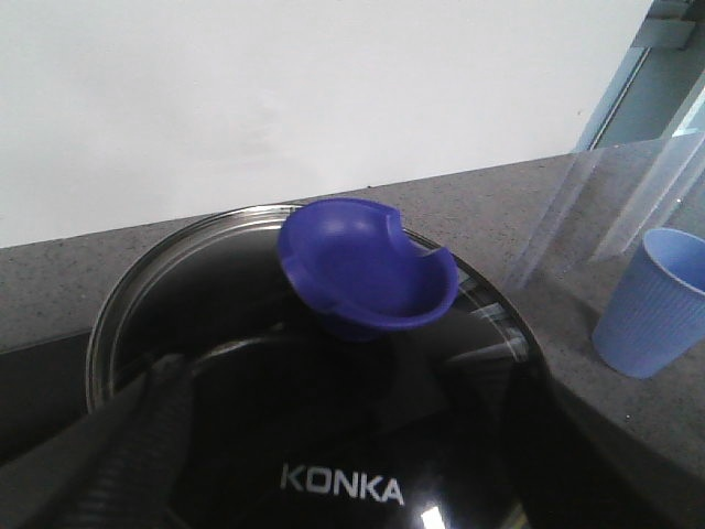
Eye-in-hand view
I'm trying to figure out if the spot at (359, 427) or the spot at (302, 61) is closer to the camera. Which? the spot at (359, 427)
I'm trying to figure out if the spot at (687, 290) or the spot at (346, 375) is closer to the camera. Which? the spot at (346, 375)
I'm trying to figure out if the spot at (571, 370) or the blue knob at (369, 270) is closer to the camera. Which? the blue knob at (369, 270)
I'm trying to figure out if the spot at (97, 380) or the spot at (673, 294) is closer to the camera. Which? the spot at (97, 380)
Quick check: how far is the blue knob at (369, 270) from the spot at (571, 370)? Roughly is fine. 306 millimetres
